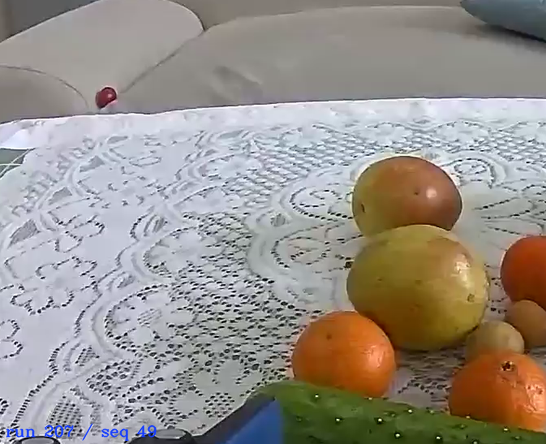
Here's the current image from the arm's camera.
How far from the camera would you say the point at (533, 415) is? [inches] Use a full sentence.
In camera coordinates, the point at (533, 415) has a depth of 8.6 inches.

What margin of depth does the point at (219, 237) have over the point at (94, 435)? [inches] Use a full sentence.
Compared with the point at (94, 435), the point at (219, 237) is farther from the lens by 6.0 inches.

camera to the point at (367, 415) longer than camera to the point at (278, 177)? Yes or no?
no

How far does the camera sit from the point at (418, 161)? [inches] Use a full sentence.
The scene depth at the point at (418, 161) is 14.5 inches.

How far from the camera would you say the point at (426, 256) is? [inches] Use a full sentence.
From where the picture was taken, the point at (426, 256) is about 10.7 inches away.

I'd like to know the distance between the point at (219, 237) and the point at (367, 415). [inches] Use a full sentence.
The distance of the point at (219, 237) from the point at (367, 415) is about 9.2 inches.

